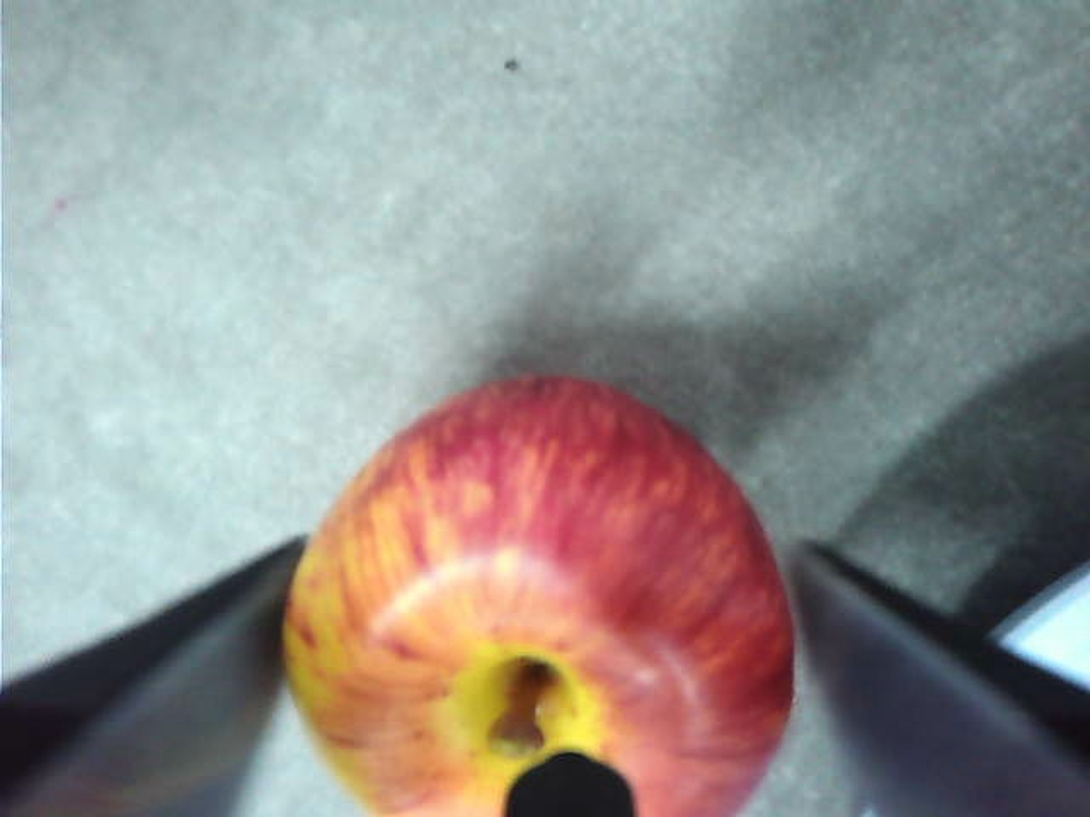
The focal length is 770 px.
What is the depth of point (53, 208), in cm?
15.4
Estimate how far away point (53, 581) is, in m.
0.171
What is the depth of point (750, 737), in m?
0.096
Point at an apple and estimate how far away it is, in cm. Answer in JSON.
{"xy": [537, 596], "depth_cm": 8.9}
